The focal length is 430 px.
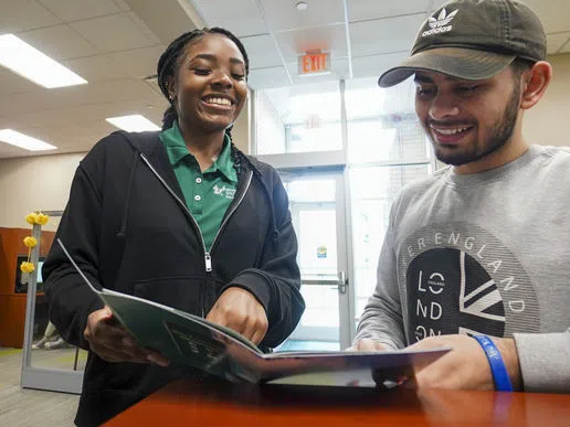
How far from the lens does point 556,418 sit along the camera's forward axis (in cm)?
43

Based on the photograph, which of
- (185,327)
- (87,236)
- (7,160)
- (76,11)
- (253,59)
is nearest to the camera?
(185,327)

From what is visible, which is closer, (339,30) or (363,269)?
(339,30)

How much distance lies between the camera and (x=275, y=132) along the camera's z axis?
5169mm

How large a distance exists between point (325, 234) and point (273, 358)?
14.3 feet

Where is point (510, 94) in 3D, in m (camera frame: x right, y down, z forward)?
(0.42, -0.22, 0.82)

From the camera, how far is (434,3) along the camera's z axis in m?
3.41

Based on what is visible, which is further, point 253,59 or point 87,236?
point 253,59

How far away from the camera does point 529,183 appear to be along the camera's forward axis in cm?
85

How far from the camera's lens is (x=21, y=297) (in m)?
5.62

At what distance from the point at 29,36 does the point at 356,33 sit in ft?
9.71

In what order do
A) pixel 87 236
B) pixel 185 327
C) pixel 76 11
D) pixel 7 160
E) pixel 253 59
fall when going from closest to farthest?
pixel 185 327
pixel 87 236
pixel 76 11
pixel 253 59
pixel 7 160

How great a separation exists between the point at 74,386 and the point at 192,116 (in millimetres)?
3577

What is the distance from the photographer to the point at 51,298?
0.79 metres

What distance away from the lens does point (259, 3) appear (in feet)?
10.8

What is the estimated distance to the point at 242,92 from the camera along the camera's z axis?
1.10m

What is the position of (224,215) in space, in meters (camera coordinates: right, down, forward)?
(-0.14, 0.00, 0.95)

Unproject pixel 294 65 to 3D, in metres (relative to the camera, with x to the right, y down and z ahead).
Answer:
(0.09, -1.52, 4.34)

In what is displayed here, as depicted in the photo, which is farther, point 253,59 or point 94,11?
point 253,59

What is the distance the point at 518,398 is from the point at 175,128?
0.87 meters

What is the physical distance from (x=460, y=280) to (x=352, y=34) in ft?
11.3

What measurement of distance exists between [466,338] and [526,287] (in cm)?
28

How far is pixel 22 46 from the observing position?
3836 millimetres
